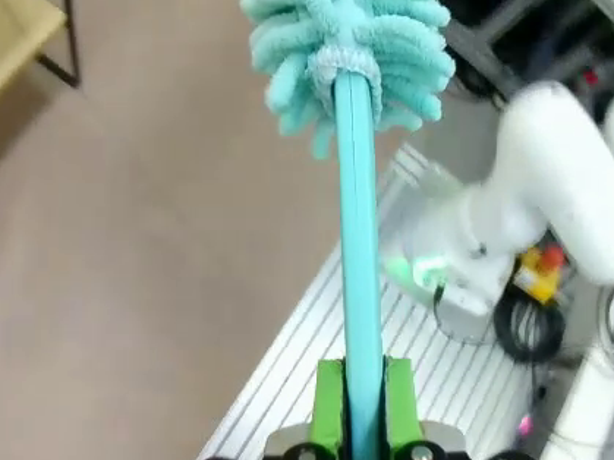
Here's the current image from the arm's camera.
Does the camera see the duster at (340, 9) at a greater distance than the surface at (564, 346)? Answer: No.
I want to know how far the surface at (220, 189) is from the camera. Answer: 66.8 centimetres.
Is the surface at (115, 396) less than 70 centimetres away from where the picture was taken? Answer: Yes.
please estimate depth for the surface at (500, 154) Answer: 64.5 centimetres.
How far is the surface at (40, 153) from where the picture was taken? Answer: 60.3 centimetres.
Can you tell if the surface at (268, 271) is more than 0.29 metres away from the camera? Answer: Yes.
